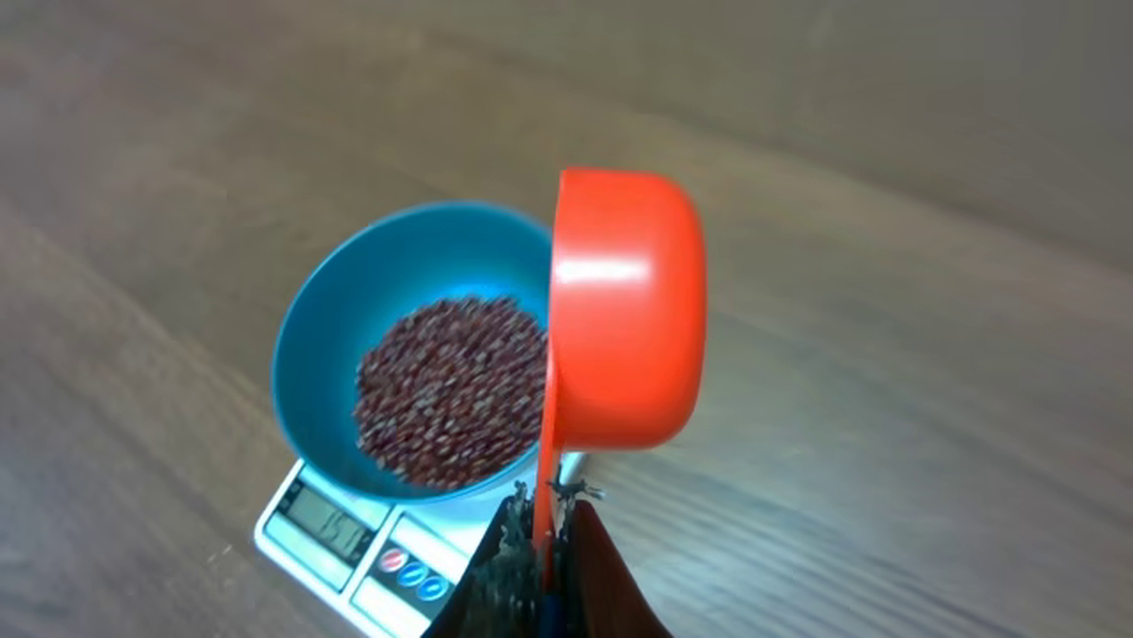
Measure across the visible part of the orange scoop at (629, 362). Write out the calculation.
Actual size ≈ 2.8 cm
Opposite edges: (550, 357), (700, 367)
Apparent size = √((700 - 550)² + (367 - 357)²) = 150 px
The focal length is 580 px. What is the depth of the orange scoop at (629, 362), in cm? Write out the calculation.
Depth = focal length × actual size / apparent size = 580 × 2.8 / 150 = 10.8 cm
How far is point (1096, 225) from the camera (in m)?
0.388
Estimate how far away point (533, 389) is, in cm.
32.5
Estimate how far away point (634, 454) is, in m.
0.352
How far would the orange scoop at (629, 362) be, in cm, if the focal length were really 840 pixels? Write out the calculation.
Depth = focal length × actual size / apparent size = 840 × 2.8 / 150 = 15.7 cm
